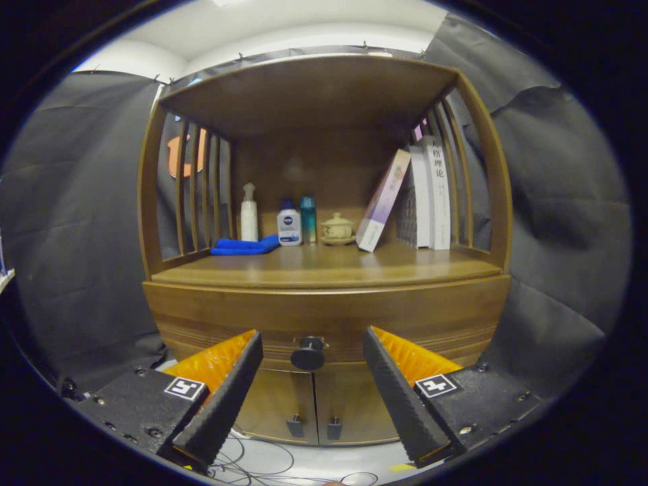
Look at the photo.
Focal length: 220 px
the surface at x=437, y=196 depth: 369 mm
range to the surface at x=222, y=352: 103 mm
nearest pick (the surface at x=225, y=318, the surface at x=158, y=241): The surface at x=225, y=318
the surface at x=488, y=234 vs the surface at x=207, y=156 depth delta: 295 mm
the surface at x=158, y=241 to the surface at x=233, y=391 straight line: 337 mm
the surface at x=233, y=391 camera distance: 73 mm
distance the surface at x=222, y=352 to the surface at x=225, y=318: 164 mm
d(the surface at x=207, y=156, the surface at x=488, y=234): 1056 mm
